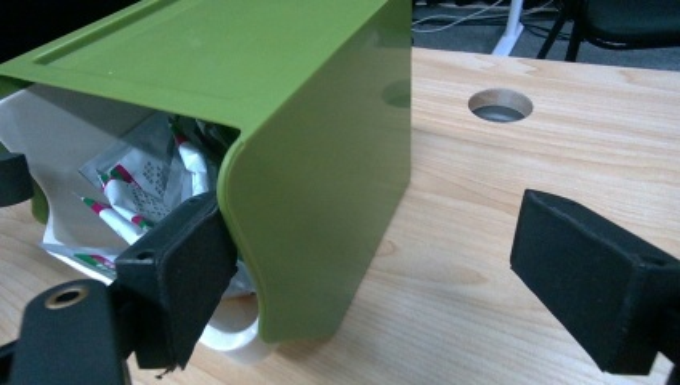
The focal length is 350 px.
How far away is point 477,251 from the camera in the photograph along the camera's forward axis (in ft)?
0.650

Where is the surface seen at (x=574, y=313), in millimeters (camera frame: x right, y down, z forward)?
(51, 27, 75)

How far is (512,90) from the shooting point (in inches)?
11.84

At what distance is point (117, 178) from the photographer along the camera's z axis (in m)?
0.166

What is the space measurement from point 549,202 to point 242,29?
129 mm

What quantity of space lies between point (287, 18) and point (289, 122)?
0.239 feet

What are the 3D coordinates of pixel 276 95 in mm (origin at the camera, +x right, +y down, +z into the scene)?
(-17, -26, 94)

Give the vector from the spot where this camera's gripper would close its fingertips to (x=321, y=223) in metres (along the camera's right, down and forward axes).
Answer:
(-0.015, 0.005, 0.018)

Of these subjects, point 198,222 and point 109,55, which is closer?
point 198,222

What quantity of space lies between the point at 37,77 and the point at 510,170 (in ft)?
0.832

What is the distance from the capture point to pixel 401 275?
194 millimetres

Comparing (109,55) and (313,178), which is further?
(109,55)

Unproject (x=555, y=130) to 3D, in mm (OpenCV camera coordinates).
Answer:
(161, -46, 258)

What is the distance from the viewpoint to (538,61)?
326 mm

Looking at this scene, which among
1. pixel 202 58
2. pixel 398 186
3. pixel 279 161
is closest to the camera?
pixel 279 161

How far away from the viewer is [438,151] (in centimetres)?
26.0

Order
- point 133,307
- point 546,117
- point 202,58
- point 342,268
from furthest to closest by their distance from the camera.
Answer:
point 546,117 > point 342,268 > point 202,58 > point 133,307

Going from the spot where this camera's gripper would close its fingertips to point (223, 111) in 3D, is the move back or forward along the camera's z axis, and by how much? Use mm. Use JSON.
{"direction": "back", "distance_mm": 21}

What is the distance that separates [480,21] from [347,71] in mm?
1980

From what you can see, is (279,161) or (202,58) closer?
(279,161)

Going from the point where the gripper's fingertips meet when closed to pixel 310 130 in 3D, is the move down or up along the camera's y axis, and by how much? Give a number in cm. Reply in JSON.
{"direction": "up", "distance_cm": 2.5}

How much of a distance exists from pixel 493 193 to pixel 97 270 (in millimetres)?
220

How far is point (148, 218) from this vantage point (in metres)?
0.157

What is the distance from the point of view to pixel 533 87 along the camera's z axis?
0.984 feet

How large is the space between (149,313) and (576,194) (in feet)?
0.781

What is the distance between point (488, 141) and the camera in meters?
0.260

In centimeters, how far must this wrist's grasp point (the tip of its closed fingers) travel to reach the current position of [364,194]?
5.2
